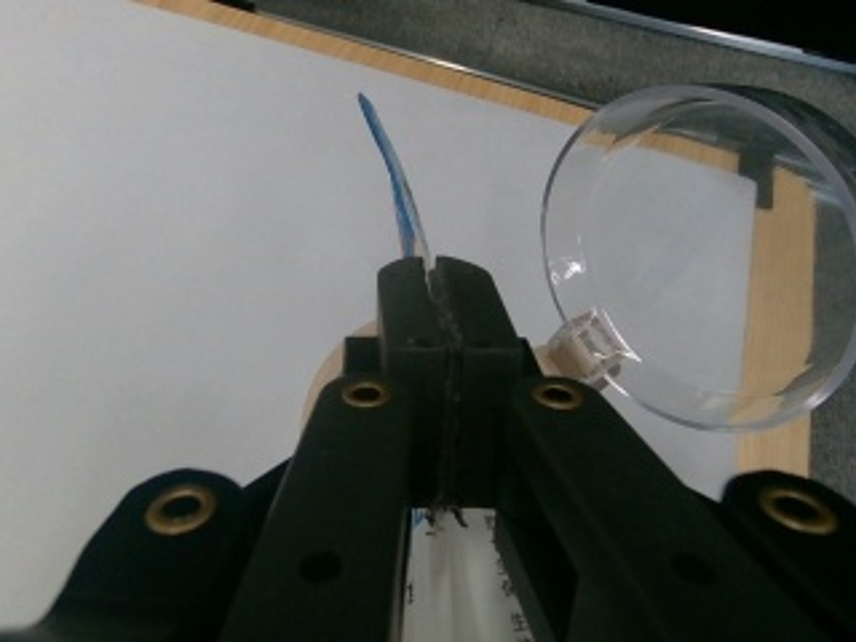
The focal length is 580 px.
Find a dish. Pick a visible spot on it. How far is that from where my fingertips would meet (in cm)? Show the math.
Where the fingertips would meet: pixel (416, 295), depth ≈ 10.8 cm
Dish: pixel (715, 255), depth ≈ 31.3 cm
Forward = object depth − fingertip depth = 31.3 − 10.8 = 20.5 cm
Right of the fingertips ≈ 17.1 cm
Down from the fingertips ≈ -3.1 cm
Total distance = √(forward² + right² + down²) = √(20.5² + 17.1² + (-3.1)²) = 26.9 cm
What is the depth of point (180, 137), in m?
0.328
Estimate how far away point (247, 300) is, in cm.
28.6
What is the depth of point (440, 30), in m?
1.194
